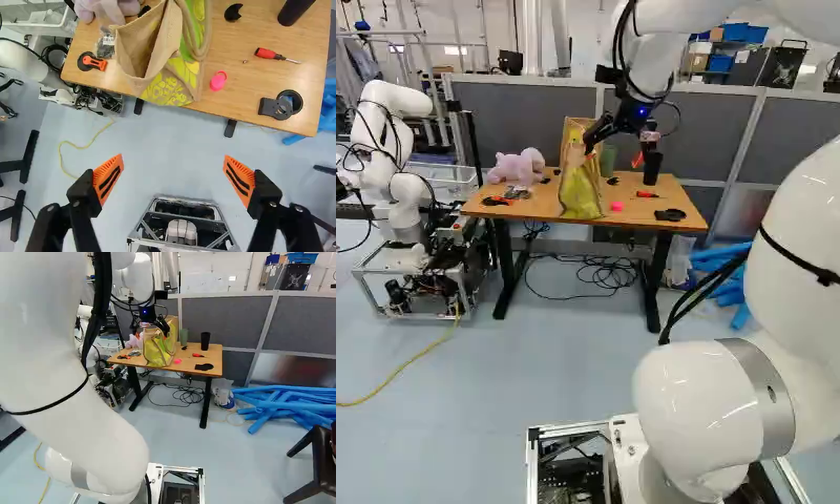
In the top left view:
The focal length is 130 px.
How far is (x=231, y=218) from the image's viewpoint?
1.018 meters

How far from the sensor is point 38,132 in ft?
4.179

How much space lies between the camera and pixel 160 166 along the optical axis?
3.686ft

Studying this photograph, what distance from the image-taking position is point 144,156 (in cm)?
114.6

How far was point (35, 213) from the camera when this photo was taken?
3.892ft

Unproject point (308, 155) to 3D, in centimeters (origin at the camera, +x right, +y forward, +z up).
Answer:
(107.4, 97.4, -19.2)

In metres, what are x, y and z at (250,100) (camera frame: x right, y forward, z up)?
(0.292, 0.469, 0.114)

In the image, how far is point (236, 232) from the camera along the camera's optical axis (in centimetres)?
100.7

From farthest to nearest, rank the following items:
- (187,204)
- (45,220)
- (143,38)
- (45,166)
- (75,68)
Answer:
1. (45,166)
2. (187,204)
3. (75,68)
4. (143,38)
5. (45,220)

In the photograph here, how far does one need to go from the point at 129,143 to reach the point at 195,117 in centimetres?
64.9

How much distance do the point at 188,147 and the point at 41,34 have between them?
1207mm

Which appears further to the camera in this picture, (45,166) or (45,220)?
(45,166)

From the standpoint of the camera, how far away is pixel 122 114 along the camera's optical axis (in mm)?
1198

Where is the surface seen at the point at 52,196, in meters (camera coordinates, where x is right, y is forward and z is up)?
(-1.163, 1.185, -0.641)

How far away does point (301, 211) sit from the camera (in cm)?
7.3

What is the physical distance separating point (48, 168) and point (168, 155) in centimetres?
121.1

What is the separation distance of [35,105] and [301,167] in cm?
255.8

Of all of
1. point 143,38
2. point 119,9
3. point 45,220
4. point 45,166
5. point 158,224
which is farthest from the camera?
point 45,166

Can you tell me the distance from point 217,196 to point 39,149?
1.782m

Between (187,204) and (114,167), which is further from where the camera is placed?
(187,204)

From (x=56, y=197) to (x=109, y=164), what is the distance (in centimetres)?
163.2

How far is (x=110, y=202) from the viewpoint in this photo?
1.140 m

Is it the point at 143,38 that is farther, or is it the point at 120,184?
the point at 120,184
